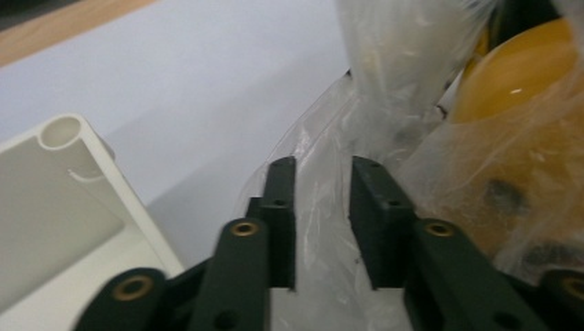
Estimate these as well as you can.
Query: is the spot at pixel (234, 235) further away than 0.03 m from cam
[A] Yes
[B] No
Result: A
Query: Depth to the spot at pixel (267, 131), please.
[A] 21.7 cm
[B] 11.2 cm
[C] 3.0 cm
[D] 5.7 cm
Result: A
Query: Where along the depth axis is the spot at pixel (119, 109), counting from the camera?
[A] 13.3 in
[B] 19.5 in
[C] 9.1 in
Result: C
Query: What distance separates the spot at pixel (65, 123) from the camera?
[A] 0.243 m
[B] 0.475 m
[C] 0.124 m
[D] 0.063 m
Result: C
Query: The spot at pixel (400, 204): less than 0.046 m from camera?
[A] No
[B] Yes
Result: A
